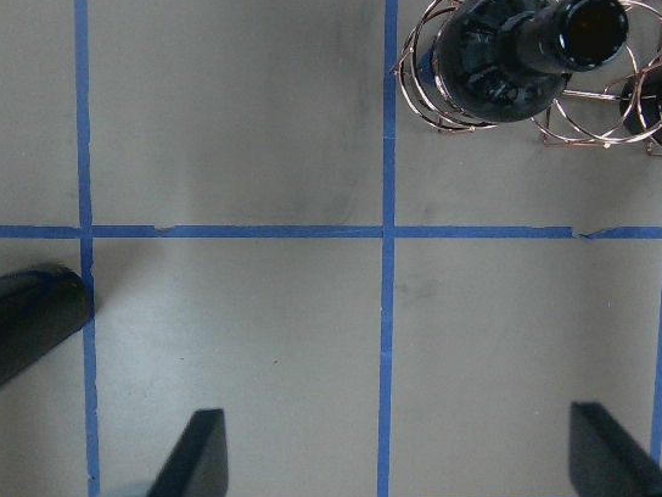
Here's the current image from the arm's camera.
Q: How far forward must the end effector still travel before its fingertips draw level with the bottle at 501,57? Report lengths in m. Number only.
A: 0.117
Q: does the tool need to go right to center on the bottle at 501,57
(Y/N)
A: Y
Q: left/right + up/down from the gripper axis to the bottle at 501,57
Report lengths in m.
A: 0.059 to the right, 0.120 up
